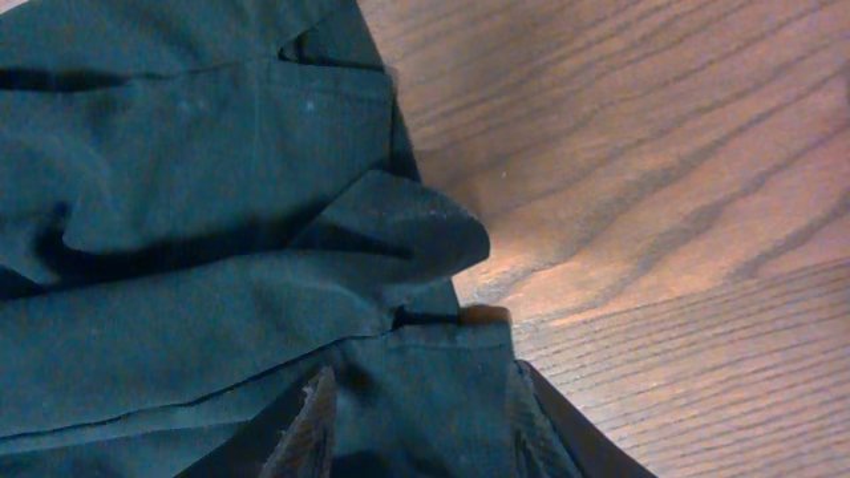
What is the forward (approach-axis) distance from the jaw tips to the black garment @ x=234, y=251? 8.3 centimeters
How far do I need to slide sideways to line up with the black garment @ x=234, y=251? left 7.6 centimeters
